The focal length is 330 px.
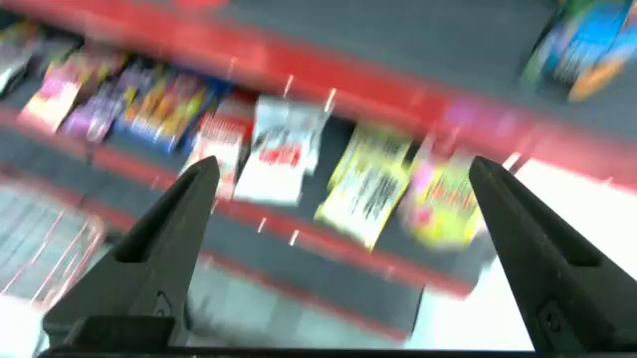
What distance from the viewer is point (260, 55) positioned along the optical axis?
30.4cm

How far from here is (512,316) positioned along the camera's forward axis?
1067 millimetres

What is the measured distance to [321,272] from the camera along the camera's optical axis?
1.020 m

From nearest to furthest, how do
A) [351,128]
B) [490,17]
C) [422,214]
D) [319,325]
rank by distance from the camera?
[490,17] < [422,214] < [351,128] < [319,325]

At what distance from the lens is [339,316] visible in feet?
3.253

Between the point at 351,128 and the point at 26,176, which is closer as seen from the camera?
the point at 351,128

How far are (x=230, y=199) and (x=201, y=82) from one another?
12.53 inches

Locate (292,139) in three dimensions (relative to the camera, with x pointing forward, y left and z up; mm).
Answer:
(703, 60, 91)

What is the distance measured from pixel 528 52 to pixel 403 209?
0.395 m

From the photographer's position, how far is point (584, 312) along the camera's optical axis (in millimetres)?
69

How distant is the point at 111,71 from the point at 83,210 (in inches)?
20.66

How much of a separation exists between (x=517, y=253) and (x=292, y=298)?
100.6cm

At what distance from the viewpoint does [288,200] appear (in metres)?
0.679

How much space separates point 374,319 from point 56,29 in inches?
48.89

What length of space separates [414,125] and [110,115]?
2.446 ft

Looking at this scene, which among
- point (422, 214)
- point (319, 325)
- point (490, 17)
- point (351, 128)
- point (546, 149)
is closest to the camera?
point (546, 149)

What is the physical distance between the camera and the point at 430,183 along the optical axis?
1.863 feet

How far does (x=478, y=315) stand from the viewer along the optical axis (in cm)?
105.4

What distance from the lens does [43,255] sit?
1.094 m

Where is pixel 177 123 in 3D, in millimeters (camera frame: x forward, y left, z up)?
(736, 323, 133)

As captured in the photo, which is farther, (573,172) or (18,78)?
(18,78)

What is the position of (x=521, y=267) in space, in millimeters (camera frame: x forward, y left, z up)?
(93, -57, -24)
